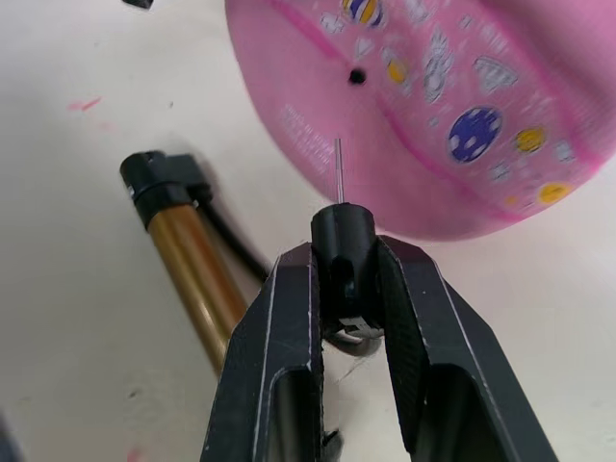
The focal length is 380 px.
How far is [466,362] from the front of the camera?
60 millimetres

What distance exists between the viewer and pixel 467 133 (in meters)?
0.152

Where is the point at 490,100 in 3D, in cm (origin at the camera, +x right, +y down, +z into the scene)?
(6.9, -4.9, 14.3)

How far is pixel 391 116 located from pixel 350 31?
4.2 cm

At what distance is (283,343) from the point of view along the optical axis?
64 mm

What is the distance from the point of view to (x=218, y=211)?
24.0 cm

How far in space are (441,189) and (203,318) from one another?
12.7 cm

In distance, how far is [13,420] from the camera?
19.5 centimetres

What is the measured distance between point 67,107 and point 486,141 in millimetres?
281

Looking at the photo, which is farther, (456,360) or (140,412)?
(140,412)

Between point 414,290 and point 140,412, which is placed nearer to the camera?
point 414,290

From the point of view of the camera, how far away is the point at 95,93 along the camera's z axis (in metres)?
0.273

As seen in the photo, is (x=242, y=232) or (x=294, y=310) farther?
(x=242, y=232)

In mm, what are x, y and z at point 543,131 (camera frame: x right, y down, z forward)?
(84, -35, 135)

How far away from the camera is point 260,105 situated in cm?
18.7

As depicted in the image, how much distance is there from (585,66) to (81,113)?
0.296 meters

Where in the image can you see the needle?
(339,172)

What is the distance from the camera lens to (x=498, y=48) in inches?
5.36
